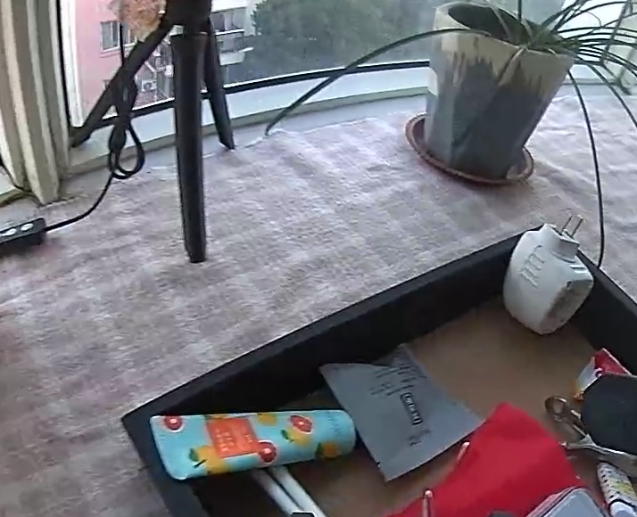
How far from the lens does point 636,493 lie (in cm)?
25.1

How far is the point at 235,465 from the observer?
22.9 centimetres

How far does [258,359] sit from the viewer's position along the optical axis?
0.269 m

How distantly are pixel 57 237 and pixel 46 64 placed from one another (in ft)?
0.430

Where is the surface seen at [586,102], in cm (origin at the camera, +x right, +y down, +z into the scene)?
(36.8, -24.4, 70.3)

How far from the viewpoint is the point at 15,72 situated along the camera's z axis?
0.362 metres

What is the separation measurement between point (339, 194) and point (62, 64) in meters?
0.255

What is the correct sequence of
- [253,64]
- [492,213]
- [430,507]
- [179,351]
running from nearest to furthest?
[430,507]
[179,351]
[492,213]
[253,64]

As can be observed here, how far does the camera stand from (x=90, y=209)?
1.344 ft

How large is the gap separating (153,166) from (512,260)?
11.89 inches

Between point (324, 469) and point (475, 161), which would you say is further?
point (475, 161)

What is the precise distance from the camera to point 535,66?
39.1 cm

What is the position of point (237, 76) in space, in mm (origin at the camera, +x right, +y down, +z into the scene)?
(-89, -196, 559)

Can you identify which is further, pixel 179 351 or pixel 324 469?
pixel 179 351

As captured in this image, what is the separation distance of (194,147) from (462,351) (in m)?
0.222

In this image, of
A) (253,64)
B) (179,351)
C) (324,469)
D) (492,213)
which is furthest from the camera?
(253,64)

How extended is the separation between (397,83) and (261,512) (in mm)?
489

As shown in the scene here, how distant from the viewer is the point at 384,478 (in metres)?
0.269

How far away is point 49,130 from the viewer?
39.2cm

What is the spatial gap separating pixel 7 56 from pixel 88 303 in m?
0.212

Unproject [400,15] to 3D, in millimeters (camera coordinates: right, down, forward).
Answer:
(82, -289, 594)

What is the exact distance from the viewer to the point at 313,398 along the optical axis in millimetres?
294

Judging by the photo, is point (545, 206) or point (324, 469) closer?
point (324, 469)
